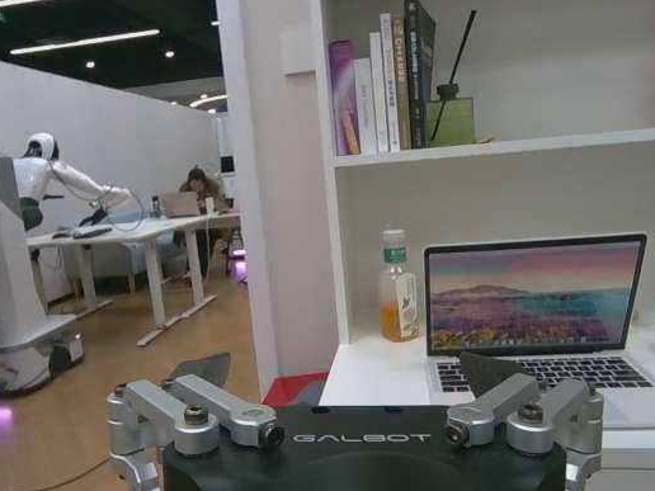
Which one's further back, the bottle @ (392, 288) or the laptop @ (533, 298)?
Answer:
the bottle
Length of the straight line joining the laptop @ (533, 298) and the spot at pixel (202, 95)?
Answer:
6.04 m
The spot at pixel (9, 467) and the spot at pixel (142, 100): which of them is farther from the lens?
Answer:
the spot at pixel (142, 100)
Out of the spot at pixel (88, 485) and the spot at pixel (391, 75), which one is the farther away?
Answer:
the spot at pixel (88, 485)
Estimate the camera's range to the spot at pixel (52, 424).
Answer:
2.31 m
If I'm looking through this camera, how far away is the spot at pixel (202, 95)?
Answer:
6.15 m
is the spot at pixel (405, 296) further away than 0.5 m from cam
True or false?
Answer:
true
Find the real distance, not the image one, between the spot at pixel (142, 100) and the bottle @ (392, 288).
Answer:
5.76 m
